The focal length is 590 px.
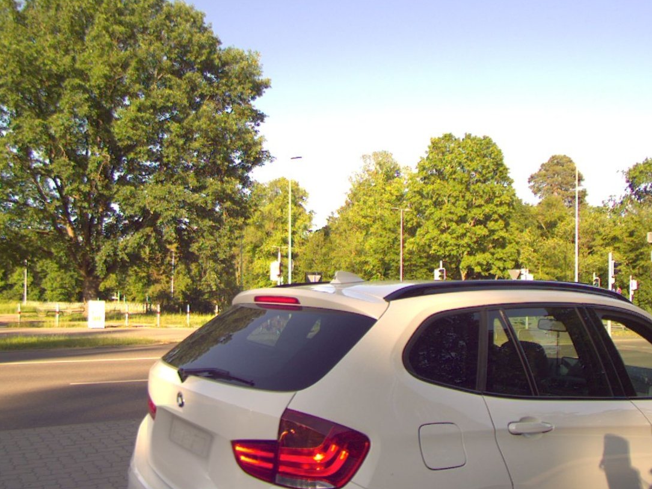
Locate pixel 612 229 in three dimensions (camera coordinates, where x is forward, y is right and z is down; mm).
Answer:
(74392, 33930, -1526)

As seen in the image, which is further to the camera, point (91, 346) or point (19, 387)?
point (91, 346)

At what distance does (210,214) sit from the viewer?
36.9 m

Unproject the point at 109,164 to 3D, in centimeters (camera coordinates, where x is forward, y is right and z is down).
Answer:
(3270, -1220, -431)

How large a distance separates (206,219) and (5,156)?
1070 cm

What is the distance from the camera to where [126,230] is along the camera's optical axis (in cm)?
3555

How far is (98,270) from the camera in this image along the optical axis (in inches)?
1399

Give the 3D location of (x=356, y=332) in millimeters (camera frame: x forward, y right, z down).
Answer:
(2119, 107, 305)

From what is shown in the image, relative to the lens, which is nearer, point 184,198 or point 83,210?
point 184,198

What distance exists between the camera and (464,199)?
78633mm

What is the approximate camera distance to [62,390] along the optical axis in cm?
791

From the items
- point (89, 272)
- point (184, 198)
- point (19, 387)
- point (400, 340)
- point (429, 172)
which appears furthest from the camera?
point (429, 172)

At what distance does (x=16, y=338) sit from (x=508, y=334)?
1616cm

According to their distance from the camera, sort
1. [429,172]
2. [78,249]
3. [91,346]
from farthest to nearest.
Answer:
[429,172] → [78,249] → [91,346]

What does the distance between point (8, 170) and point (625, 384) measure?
31503mm

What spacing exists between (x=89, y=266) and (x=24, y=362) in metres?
27.4

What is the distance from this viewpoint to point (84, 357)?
11829mm

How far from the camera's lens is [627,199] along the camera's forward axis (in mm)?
80926

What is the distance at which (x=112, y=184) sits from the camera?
32.0 m

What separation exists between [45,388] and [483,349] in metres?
7.37

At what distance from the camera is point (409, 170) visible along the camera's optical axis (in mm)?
75019

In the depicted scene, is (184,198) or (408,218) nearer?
(184,198)

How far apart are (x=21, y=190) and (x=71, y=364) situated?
24.9m
